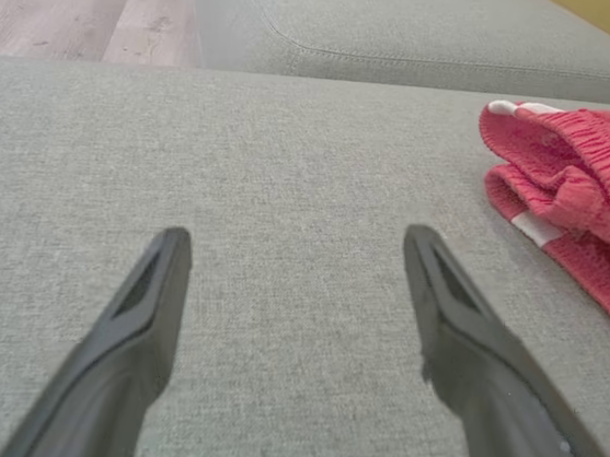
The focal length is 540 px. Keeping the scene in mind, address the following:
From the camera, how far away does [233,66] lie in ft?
2.227

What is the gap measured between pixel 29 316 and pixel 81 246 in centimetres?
3.5

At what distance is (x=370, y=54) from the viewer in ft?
1.866

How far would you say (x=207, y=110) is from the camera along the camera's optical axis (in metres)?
0.302

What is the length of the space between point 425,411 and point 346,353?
0.098 feet

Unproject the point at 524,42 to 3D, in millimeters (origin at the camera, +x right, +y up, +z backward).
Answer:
(267, 229, -644)

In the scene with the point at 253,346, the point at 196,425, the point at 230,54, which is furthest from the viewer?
the point at 230,54

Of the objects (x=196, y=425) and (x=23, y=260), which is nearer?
(x=196, y=425)

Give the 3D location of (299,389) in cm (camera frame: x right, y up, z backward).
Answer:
(-0.2, -4.9, -16.6)

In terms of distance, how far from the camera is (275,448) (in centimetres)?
15.1

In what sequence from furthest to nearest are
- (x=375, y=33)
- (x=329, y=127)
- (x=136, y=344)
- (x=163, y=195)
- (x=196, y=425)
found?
(x=375, y=33)
(x=329, y=127)
(x=163, y=195)
(x=196, y=425)
(x=136, y=344)

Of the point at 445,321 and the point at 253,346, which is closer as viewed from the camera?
the point at 445,321

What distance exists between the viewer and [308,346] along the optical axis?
178mm

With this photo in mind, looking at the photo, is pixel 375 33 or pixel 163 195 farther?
pixel 375 33

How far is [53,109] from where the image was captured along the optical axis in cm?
27.9

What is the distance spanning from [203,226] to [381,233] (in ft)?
0.246

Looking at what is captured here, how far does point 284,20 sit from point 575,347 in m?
0.507

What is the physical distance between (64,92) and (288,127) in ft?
0.429

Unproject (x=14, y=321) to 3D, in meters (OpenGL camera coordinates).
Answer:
(-0.091, -0.029, -0.166)

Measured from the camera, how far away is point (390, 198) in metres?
0.251

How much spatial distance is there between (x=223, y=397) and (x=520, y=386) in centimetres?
10.5

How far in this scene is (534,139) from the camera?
250 millimetres

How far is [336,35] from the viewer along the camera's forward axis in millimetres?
573
